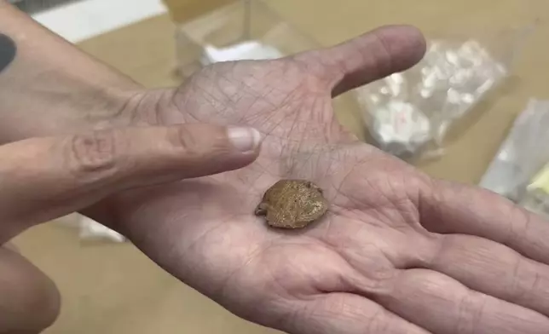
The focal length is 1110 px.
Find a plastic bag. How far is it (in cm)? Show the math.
Position in the image: (436, 92)
Edge pixels: (373, 136), (528, 27)
Span in the image = √((528 - 373)² + (136 - 27)²) = 189 px
True span ≈ 8.5 cm
Depth = focal length · true span / span in the image = 1110 · 8.5 / 189 = 49.9 cm
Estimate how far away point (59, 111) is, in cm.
40.1
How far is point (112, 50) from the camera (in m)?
0.528
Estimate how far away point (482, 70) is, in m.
0.507
